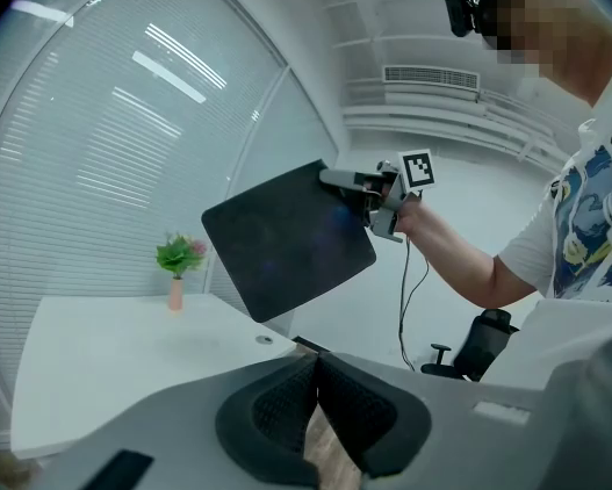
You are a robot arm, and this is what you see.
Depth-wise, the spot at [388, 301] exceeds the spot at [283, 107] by 46 centimeters.
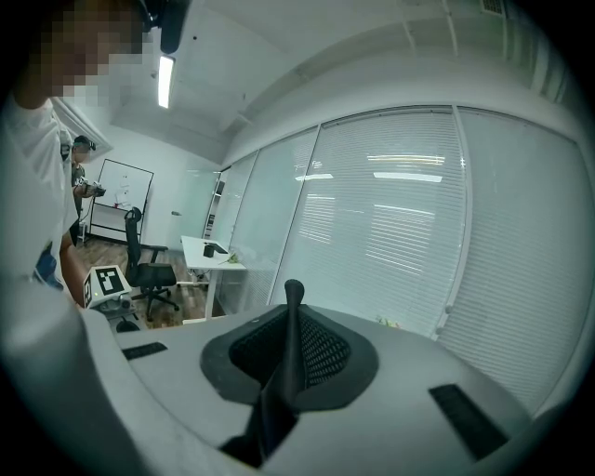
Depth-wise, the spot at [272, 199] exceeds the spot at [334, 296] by 62 centimeters.
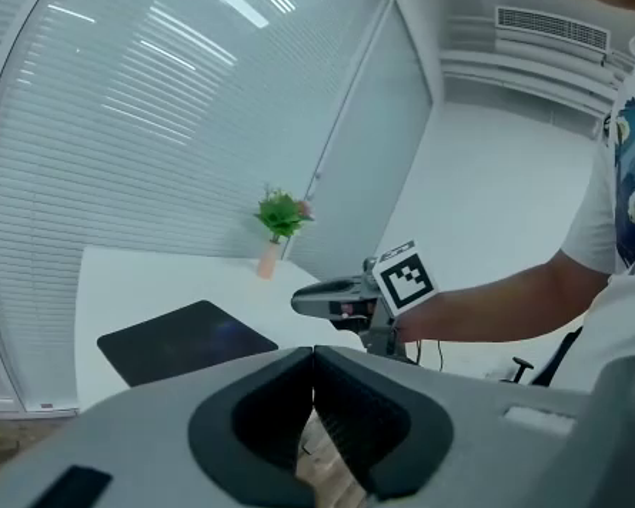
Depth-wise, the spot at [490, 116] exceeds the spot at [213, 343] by 110 centimeters.
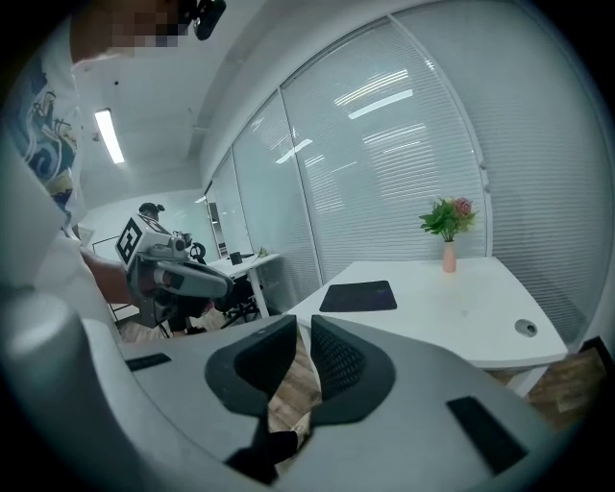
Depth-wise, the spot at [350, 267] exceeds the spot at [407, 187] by 20 centimeters.
